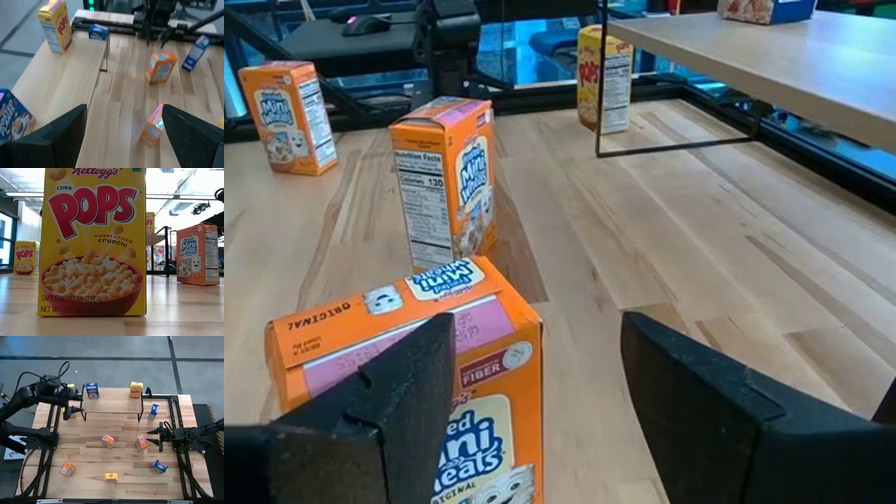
distance gripper fingertips→the orange box at (501,391)? Answer: About 0.04 m
